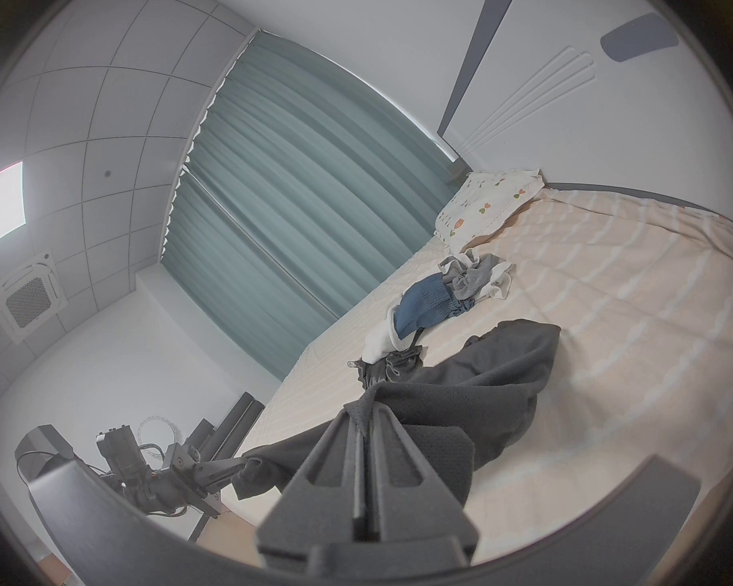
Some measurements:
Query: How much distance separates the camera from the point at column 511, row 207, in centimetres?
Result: I'd say 57.4 cm.
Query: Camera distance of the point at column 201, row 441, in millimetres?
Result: The camera is 1633 mm from the point at column 201, row 441.
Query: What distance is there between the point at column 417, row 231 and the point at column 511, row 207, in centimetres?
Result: About 107.7 cm apart.
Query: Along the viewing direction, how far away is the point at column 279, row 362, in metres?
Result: That's 2.668 m.
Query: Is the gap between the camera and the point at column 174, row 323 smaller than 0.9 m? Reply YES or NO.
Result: NO.
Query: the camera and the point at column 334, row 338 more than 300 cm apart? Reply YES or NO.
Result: NO.
